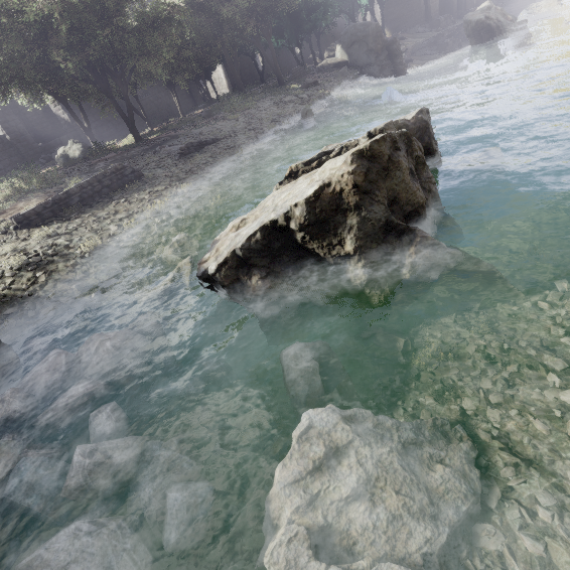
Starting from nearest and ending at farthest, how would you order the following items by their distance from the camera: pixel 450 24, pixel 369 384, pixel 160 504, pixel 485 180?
pixel 160 504, pixel 369 384, pixel 485 180, pixel 450 24

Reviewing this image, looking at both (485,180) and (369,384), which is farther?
(485,180)

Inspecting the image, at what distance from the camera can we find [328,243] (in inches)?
165

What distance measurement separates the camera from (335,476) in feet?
9.50

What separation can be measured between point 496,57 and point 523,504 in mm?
26155

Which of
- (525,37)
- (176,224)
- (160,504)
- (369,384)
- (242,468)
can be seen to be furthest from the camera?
(525,37)

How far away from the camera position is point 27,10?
10718mm

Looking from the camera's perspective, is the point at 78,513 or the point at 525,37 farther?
the point at 525,37

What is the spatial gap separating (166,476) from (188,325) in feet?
9.12

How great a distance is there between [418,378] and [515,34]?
26.7 meters

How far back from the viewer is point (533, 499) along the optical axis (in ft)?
9.12

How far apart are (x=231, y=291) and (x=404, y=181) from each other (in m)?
2.72

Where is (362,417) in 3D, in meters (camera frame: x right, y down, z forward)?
(0.77, 1.32, 3.24)

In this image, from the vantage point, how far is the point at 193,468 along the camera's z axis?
12.2ft

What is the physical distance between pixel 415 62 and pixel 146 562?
119 feet

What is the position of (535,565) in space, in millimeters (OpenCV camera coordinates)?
(1921, 2145, 2485)

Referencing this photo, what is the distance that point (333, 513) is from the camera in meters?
2.74

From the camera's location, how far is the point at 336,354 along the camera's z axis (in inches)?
165

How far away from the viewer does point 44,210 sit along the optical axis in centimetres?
942

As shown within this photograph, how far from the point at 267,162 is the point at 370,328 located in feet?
28.7

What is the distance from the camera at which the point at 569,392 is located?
329cm

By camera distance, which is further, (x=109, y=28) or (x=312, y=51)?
(x=312, y=51)

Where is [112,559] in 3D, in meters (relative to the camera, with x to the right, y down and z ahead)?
(-1.57, 2.50, 3.09)
